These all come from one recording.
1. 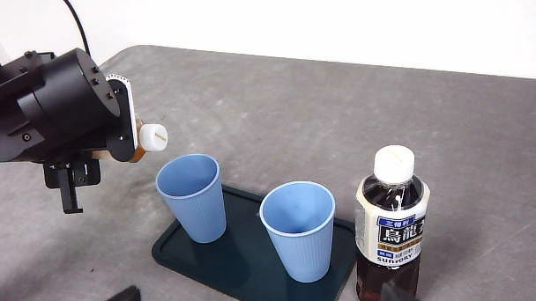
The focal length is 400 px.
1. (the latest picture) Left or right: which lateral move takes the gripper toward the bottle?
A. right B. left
A.
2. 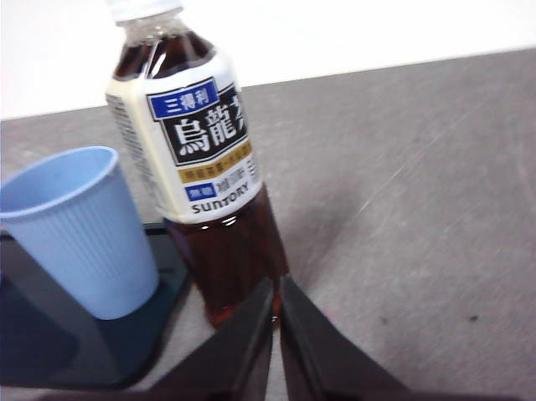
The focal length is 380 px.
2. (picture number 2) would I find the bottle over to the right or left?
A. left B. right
A.
